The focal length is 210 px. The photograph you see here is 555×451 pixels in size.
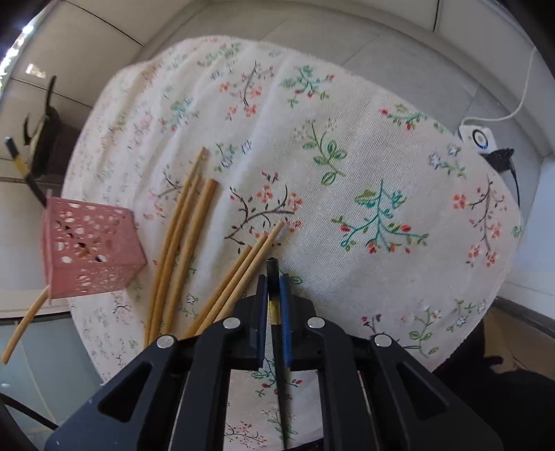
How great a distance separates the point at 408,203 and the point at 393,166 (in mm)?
24

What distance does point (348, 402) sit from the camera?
4.2 centimetres

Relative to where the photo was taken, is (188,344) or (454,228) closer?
(188,344)

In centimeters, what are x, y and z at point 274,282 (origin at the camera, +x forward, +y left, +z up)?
(12.2, 0.0, -3.1)

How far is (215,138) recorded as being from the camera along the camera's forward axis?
0.506 ft

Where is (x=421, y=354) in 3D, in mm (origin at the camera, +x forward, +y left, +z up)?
(95, -95, -80)

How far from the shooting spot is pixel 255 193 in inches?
5.53

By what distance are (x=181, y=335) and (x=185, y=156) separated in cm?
15.7

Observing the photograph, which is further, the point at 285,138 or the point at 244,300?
the point at 285,138

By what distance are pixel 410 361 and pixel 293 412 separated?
0.121 meters

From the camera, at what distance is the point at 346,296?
0.117 m

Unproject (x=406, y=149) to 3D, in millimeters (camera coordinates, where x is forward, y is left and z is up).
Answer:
(106, -81, 49)

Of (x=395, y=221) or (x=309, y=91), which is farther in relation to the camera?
(x=309, y=91)

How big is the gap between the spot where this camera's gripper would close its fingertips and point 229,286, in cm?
3.5

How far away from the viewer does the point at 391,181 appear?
11.0 centimetres

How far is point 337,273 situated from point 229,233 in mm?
77

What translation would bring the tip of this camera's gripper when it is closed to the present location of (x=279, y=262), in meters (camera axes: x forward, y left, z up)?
(0.004, -0.002, 0.016)

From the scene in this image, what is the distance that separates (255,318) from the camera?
0.085 meters

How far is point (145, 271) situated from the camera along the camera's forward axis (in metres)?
0.179

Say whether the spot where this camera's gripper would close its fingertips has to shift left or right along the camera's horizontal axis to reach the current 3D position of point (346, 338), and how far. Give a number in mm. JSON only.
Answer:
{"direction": "right", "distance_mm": 26}

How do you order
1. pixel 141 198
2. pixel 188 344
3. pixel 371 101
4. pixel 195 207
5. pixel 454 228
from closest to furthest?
pixel 188 344, pixel 454 228, pixel 371 101, pixel 195 207, pixel 141 198

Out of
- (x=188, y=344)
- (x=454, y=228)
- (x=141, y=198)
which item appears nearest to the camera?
(x=188, y=344)

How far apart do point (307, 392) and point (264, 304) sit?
0.089m

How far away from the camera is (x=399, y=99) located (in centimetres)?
10.9

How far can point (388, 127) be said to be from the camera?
0.362ft

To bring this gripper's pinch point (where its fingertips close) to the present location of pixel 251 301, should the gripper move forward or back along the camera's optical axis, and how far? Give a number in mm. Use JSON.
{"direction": "back", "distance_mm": 30}

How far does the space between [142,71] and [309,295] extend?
0.373 meters
